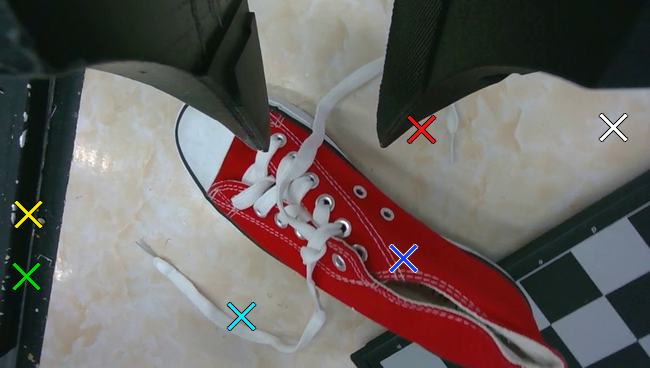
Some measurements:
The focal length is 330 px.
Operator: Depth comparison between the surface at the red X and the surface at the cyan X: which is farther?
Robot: surface at the cyan X
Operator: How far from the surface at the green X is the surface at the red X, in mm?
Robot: 356
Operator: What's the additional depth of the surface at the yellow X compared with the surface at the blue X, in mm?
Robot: 119
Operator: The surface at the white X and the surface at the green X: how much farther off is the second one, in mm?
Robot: 86
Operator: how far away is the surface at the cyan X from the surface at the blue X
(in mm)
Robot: 160
